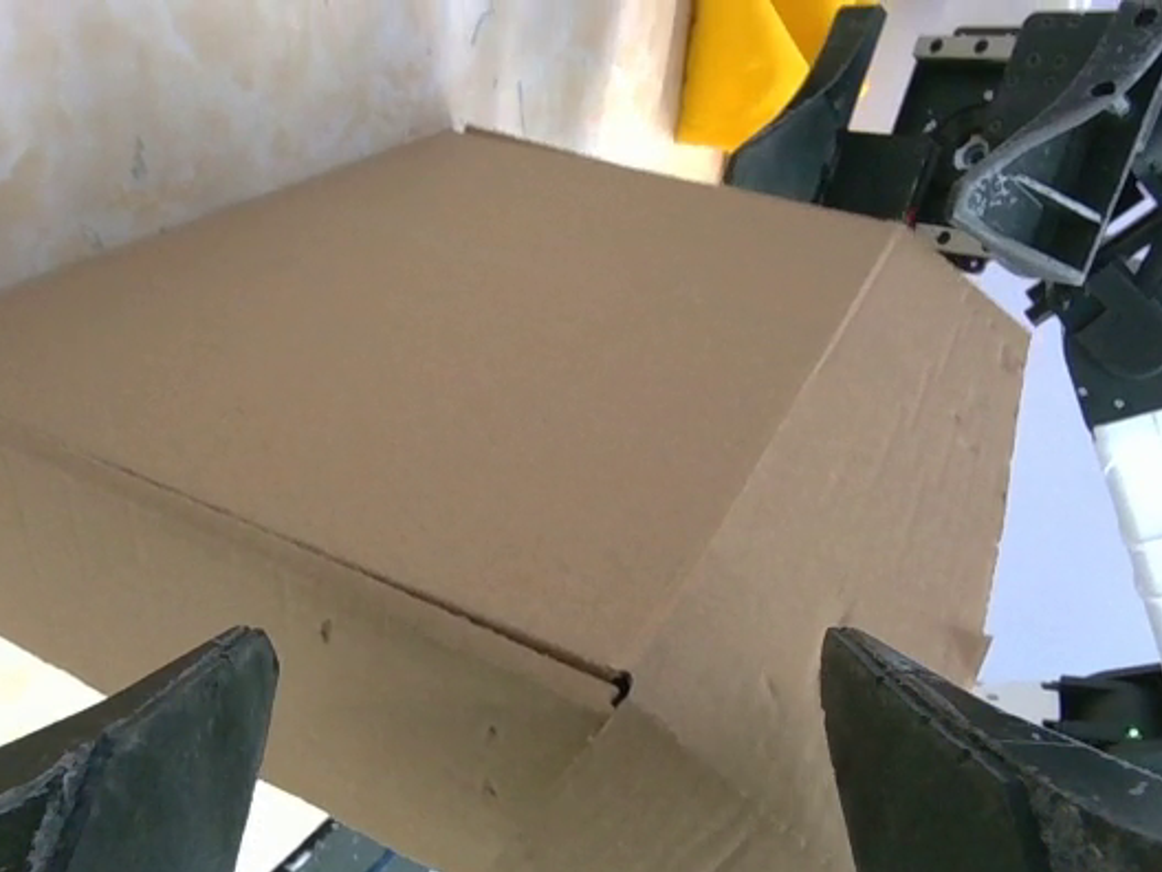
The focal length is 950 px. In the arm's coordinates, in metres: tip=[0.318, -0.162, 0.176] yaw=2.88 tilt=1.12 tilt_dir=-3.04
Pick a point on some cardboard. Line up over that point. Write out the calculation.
Cardboard: pixel (531, 419)
Spot straight below the gripper: (543, 652)
Offset right in the picture ~ 0.049 m
Offset up in the picture ~ 0.014 m
Picture right, in the arm's axes = (cos(yaw), sin(yaw)) = (cos(2.88), sin(2.88)) = (-0.966, 0.259)
Picture up, in the arm's axes = (-sin(yaw), cos(yaw)) = (-0.259, -0.966)
Move = offset right * picture right + offset up * picture up = 0.049 * (-0.966, 0.259) + 0.014 * (-0.259, -0.966) = (-0.051, -0.001) m
Target = tip + move = (0.318, -0.162) + (-0.051, -0.001) = (0.267, -0.163) m
Distance to move = sqrt((-0.051)**2 + (-0.001)**2) = 0.051 m
Lined up already (within 0.02 m)? 0.051 >= 0.02, so no
